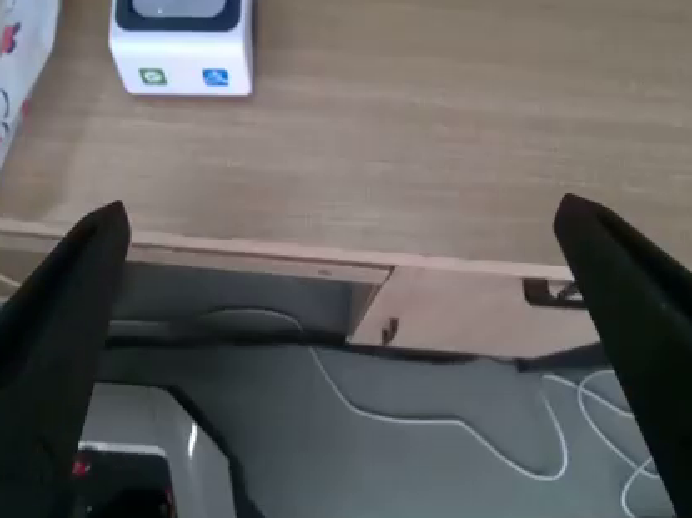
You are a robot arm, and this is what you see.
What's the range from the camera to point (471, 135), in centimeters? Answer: The depth is 40.2 cm.
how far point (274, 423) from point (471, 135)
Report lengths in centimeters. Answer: 82.3 cm or so.
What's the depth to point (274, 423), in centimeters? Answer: 107.3 cm.
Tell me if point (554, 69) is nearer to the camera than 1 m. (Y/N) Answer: Y
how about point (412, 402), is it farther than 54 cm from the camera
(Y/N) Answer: Y
